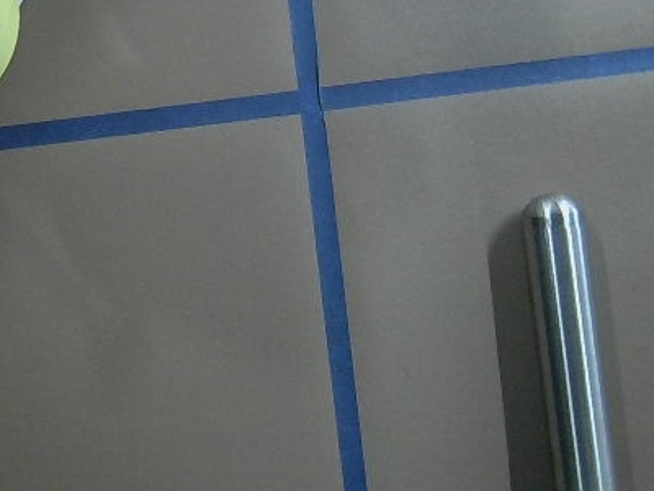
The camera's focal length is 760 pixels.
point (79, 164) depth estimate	315 mm
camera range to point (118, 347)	320 mm
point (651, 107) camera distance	328 mm
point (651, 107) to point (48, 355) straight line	274 mm
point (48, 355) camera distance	318 mm
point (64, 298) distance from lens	317 mm
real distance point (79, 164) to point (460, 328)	175 mm
